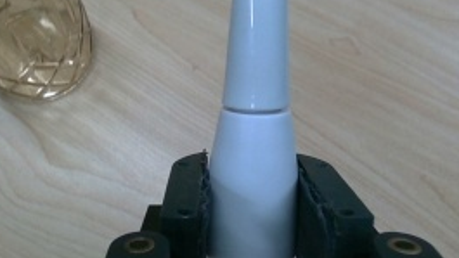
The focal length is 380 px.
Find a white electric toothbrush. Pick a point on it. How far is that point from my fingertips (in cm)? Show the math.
Where the fingertips would meet: at (245, 182), depth ≈ 11.2 cm
White electric toothbrush: at (253, 168), depth ≈ 8.5 cm
Forward = object depth - fingertip depth = 8.5 - 11.2 = -2.7 cm
Right of the fingertips ≈ 0.0 cm
Down from the fingertips ≈ -0.5 cm
Total distance = √(forward² + right² + down²) = √((-2.7)² + 0.0² + (-0.5)²) = 2.7 cm
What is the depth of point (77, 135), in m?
0.222
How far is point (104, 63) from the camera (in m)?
0.237
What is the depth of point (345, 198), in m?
0.080
